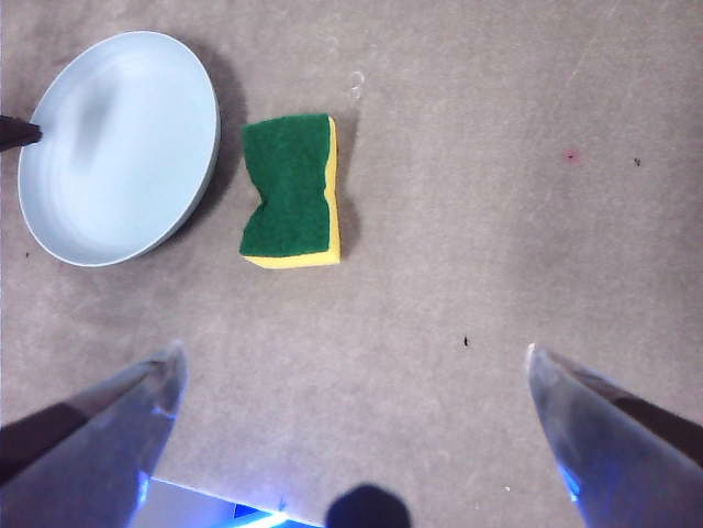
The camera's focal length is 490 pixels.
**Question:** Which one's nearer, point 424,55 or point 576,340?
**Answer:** point 576,340

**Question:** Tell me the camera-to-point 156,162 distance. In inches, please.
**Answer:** approx. 16.1 in

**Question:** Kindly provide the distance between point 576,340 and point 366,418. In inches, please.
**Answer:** approx. 5.5 in

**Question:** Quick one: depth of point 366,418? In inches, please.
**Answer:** approx. 12.8 in

